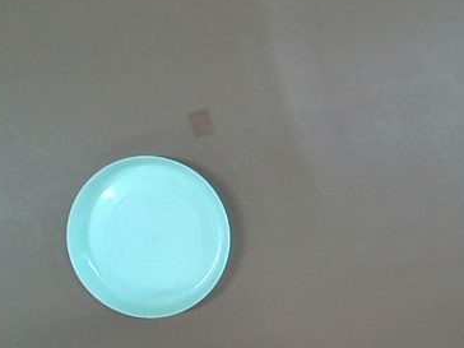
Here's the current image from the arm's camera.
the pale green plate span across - 0.185 m
